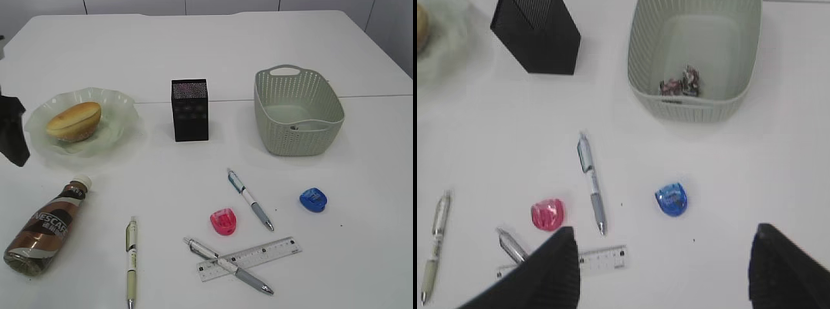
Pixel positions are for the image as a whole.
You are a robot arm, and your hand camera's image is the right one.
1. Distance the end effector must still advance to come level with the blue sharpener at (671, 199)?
30.8 centimetres
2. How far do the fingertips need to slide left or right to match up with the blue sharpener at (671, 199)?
right: 1.8 centimetres
